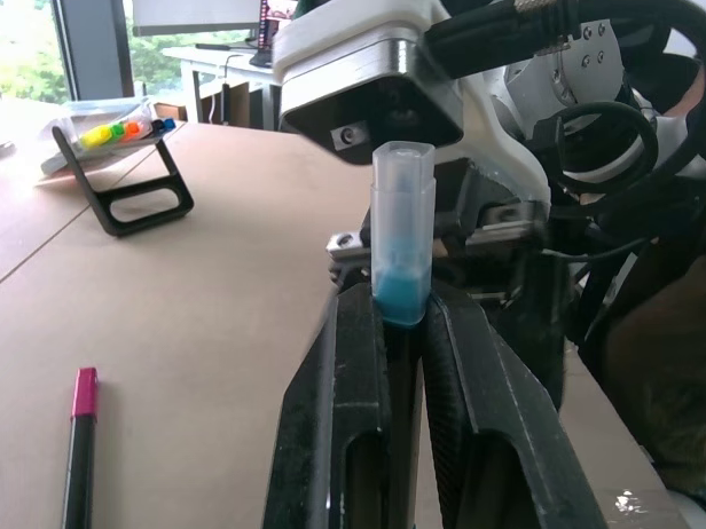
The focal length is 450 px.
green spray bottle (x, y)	not visible
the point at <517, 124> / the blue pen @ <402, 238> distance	0.17 meters
